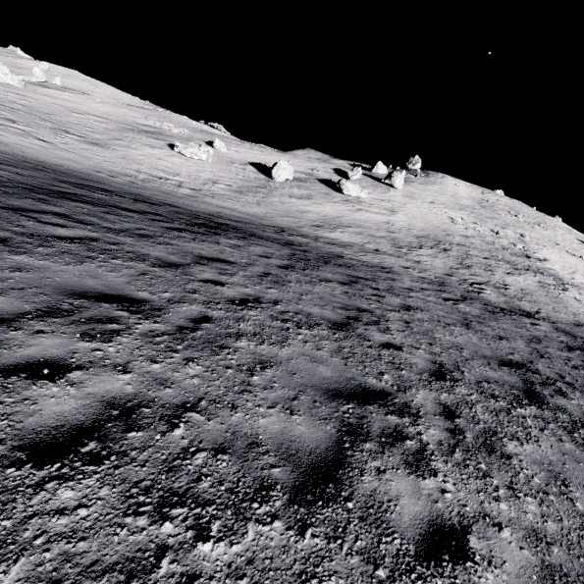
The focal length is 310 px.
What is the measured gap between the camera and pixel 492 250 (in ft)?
98.1

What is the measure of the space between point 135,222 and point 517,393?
11.2 metres

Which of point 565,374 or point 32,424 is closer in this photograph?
point 32,424

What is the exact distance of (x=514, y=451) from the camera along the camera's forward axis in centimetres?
436

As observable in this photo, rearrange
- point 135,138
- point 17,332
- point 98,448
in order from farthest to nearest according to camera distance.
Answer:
point 135,138 → point 17,332 → point 98,448

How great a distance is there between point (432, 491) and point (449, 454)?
0.79 m

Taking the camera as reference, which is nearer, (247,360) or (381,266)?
(247,360)

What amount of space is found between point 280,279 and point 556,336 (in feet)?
38.4

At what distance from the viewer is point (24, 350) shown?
3.31 meters

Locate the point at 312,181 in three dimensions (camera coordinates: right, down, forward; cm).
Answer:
(239, -1288, 3654)

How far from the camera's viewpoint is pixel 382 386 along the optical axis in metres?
4.93

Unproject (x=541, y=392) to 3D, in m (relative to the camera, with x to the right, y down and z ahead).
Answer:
(5.38, 2.16, 6.79)

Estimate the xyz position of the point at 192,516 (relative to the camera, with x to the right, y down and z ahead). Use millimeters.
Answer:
(-724, 1642, 2284)

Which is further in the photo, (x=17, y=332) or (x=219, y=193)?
(x=219, y=193)

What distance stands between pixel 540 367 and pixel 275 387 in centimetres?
810

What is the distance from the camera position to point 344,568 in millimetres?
2270

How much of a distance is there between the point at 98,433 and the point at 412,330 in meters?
7.27

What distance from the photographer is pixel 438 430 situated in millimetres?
4263

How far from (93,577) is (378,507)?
86.9 inches

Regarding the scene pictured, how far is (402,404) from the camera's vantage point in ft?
15.1

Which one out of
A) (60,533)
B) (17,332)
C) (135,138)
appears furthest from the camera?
(135,138)

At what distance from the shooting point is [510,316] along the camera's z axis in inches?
536

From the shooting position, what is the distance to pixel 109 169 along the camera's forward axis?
22322mm
